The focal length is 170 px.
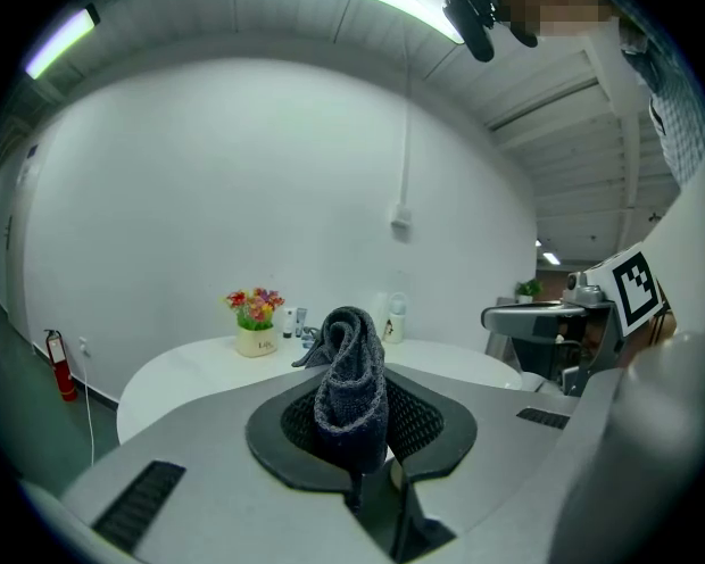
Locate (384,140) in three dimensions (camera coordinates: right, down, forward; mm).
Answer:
(165, -723, 722)

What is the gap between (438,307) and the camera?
0.903 meters

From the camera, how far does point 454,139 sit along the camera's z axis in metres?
0.853

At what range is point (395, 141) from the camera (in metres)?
0.738

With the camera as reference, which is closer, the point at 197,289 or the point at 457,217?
the point at 197,289

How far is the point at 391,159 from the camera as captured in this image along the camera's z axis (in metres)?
0.743

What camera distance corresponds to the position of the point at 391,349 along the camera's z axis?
65.2cm

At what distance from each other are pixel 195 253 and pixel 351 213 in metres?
0.673

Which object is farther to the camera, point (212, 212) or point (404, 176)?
point (404, 176)

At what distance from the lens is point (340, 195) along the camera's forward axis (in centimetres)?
69.2

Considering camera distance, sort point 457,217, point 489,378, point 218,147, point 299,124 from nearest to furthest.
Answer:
point 489,378 → point 218,147 → point 299,124 → point 457,217

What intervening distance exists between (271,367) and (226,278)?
1.344 ft

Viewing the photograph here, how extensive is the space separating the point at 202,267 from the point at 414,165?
1103mm

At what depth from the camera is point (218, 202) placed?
549 millimetres

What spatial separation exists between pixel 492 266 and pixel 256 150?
1.561 meters

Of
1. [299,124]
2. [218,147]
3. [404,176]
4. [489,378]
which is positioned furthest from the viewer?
[404,176]

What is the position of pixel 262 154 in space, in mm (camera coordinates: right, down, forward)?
(-382, -539, 576)

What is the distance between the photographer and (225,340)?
1.560ft

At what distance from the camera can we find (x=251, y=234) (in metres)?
0.604

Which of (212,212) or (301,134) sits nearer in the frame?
(212,212)

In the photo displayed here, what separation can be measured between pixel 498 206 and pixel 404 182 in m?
0.904

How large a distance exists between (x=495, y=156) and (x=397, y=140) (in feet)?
3.408

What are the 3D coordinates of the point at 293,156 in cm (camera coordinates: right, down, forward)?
(-25.0, -53.6, 61.6)
